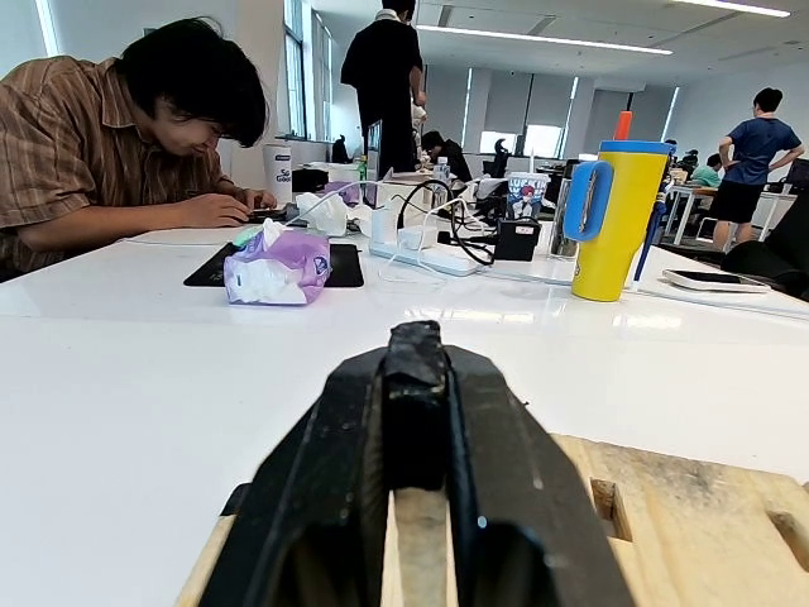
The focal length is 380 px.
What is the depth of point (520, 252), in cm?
72.7
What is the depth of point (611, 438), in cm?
25.4
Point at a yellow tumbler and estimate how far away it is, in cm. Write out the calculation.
Pixel: (627, 170)
Opposite edges: (567, 204), (646, 227)
Apparent size = sqrt((646 - 567)**2 + (227 - 204)**2) = 82 px
Actual size ~ 10.7 cm
Depth = focal length * actual size / apparent size = 380 * 10.7 / 82 = 49.6 cm
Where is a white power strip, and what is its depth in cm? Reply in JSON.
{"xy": [445, 258], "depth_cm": 60.3}
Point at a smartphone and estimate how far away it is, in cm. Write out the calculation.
Pixel: (698, 281)
Opposite edges: (667, 278), (768, 286)
Apparent size = sqrt((768 - 667)**2 + (286 - 278)**2) = 101 px
Actual size ~ 15.4 cm
Depth = focal length * actual size / apparent size = 380 * 15.4 / 101 = 57.9 cm
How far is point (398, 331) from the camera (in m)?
0.09
